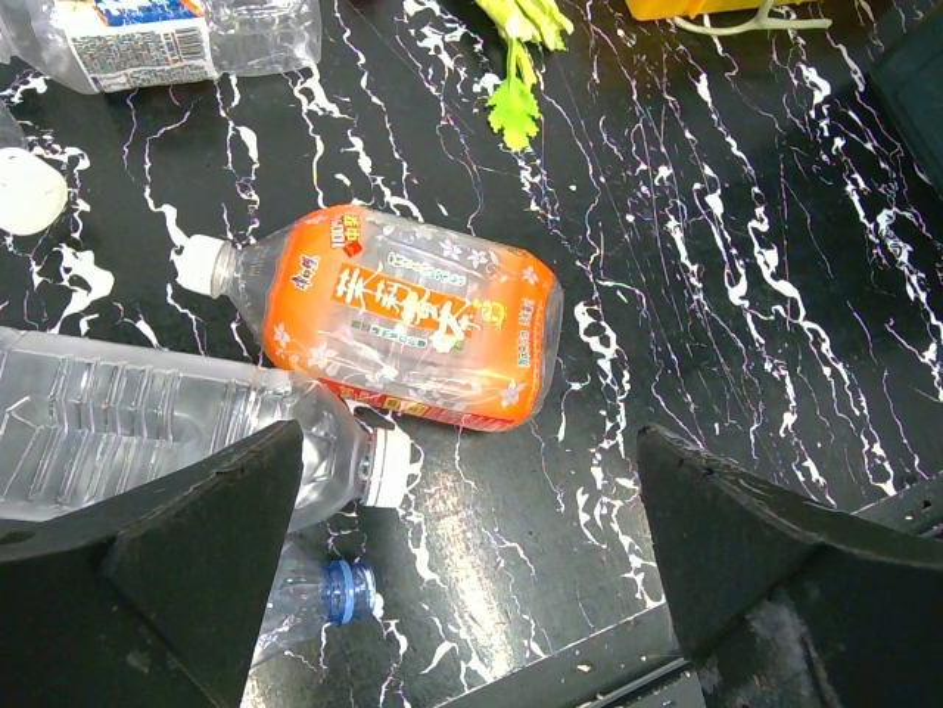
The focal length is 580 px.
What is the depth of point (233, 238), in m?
0.354
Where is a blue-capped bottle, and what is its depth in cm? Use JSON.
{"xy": [103, 44], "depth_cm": 31.2}
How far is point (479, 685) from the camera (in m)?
0.324
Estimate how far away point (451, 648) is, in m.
0.326
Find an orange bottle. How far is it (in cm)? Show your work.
Position in the image: (423, 320)
Endpoints: (179, 256), (554, 355)
Size in the image = √((554 - 179)² + (355 - 256)²) = 388 px
Physical size ≈ 20.3 cm
Distance = focal length · physical size / size in the image = 580 · 20.3 / 388 = 30.3 cm
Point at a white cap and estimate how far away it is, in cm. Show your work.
Position in the image: (34, 191)
Endpoints: (33, 155), (33, 233)
Size in the image = 233 - 155 = 78 px
Physical size ≈ 4.0 cm
Distance = focal length · physical size / size in the image = 580 · 4.0 / 78 = 29.7 cm
